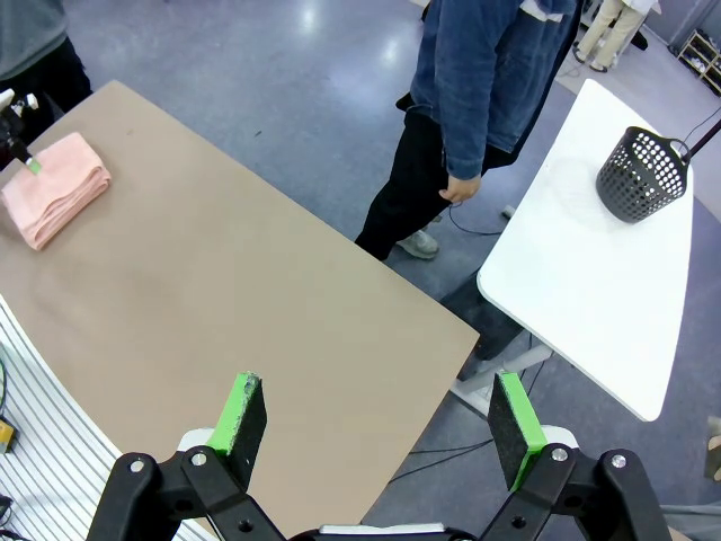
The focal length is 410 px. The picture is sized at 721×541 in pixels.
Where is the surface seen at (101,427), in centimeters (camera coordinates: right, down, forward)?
(-46.5, 26.8, 59.0)

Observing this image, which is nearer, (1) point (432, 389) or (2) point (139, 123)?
(1) point (432, 389)

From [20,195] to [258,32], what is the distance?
2388 mm

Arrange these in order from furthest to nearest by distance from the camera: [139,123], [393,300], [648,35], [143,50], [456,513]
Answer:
[648,35] > [143,50] > [456,513] > [139,123] > [393,300]

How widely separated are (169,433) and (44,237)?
1.652ft

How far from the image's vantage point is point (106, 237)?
2.430 ft

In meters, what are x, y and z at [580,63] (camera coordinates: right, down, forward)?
(1.984, -1.940, 2.942)

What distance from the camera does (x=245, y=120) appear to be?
6.839 ft

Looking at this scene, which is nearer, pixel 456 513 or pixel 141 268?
pixel 141 268

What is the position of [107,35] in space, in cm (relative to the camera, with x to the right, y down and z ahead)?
(-197.7, -189.0, 231.3)

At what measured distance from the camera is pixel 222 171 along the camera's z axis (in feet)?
2.787

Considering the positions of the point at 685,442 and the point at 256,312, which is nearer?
the point at 256,312

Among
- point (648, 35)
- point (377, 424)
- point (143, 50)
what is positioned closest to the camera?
point (377, 424)

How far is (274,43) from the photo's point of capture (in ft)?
7.976

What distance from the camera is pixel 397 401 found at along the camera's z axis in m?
0.708

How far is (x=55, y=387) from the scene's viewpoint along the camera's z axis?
23.92 inches

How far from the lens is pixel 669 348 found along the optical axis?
0.873m

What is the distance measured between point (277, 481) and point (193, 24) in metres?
3.112

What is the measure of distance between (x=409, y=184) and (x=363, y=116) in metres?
1.334

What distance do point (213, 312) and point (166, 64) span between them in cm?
233.7

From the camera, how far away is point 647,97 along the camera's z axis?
3003 millimetres

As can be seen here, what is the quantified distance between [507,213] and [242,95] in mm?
1667

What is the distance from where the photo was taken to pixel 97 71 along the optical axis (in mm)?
2127
